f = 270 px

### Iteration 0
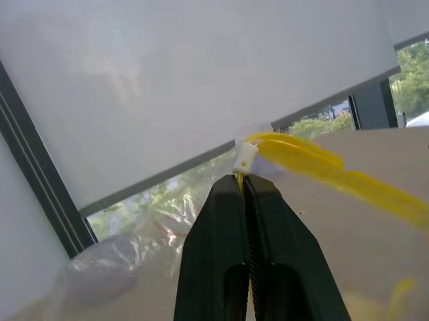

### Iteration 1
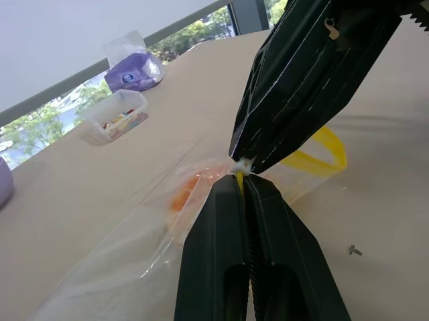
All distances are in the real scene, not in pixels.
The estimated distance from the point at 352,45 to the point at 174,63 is 65.0 cm.
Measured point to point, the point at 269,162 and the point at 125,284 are 16.3 cm apart.
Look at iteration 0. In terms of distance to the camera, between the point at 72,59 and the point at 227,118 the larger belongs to the point at 227,118.
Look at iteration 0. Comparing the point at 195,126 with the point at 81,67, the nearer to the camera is the point at 81,67.
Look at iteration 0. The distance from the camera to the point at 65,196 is 58.3 cm.
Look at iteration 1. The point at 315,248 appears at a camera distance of 6.4 cm.
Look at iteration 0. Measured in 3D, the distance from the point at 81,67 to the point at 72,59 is 2.5 cm.
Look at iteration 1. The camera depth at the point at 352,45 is 8.1 cm.
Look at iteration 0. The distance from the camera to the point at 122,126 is 66.5 cm.
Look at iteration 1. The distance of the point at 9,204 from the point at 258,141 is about 41.3 cm.
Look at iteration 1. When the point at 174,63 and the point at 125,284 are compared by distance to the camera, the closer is the point at 125,284.
